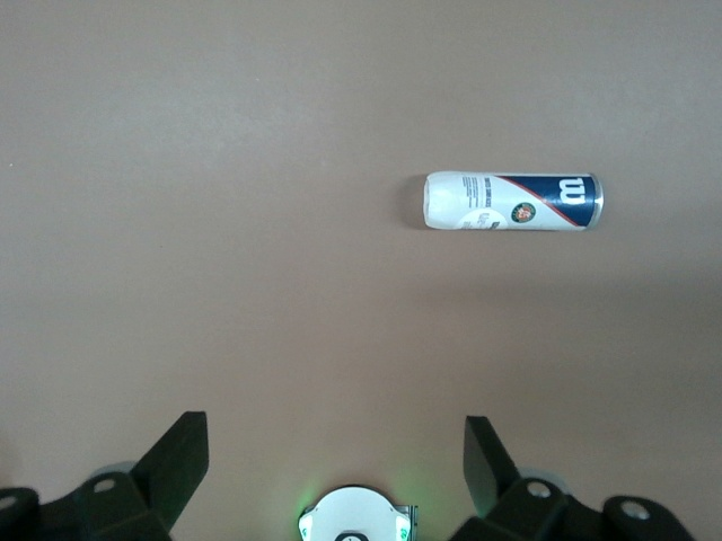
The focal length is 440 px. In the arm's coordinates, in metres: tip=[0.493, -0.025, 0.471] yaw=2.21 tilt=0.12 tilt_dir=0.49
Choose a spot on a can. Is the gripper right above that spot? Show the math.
Can: pixel (513, 202)
Spot straight below the gripper: (363, 249)
Error right in the image ~ 0.190 m
Error up in the image ~ 0.067 m
Image right, in the arm's axes = (cos(yaw), sin(yaw)) = (cos(2.21), sin(2.21)) = (-0.597, 0.803)
Image up, in the arm's axes = (-sin(yaw), cos(yaw)) = (-0.803, -0.597)
Move = error right * image right + error up * image up = 0.190 * (-0.597, 0.803) + 0.067 * (-0.803, -0.597) = (-0.167, 0.113) m
Target = tip + move = (0.493, -0.025) + (-0.167, 0.113) = (0.326, 0.088) m
Distance to move = sqrt((-0.167)**2 + 0.113**2) = 0.202 m
Lined up (within 0.02 m)? 0.202 >= 0.02, so no
